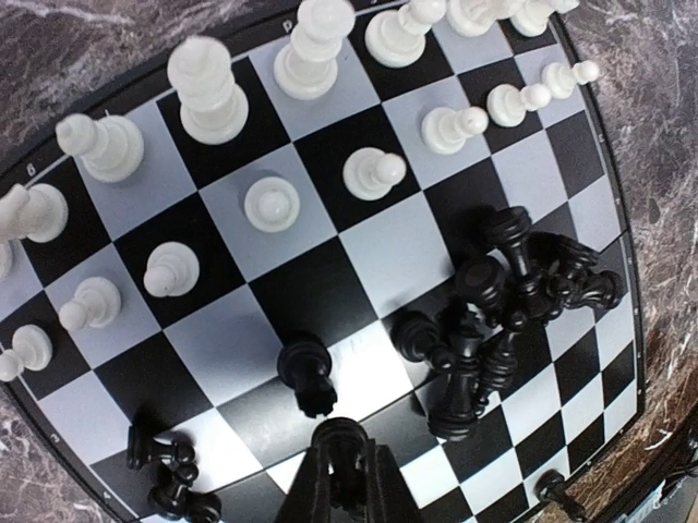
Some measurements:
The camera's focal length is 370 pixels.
Between pixel 120,353 and pixel 28,411, how far is it?
[A] 20 centimeters
[B] 10 centimeters
[C] 5 centimeters
[D] 3 centimeters
Answer: [C]
How far is pixel 518,201 away from pixel 577,195?
[A] 4 centimeters
[B] 2 centimeters
Answer: [A]
From the viewpoint of this shot, is pixel 518,201 under 9.2 centimeters away?
[A] Yes
[B] No
Answer: [B]
Distance of pixel 192,35 from camera < 5 centimeters?
[A] No
[B] Yes
Answer: [A]
From the camera's point of view, which is nearer: pixel 577,195 or pixel 395,165?
[A] pixel 395,165
[B] pixel 577,195
Answer: [A]
Which is further into the scene, pixel 120,353 or pixel 606,436?
[A] pixel 120,353
[B] pixel 606,436
Answer: [B]
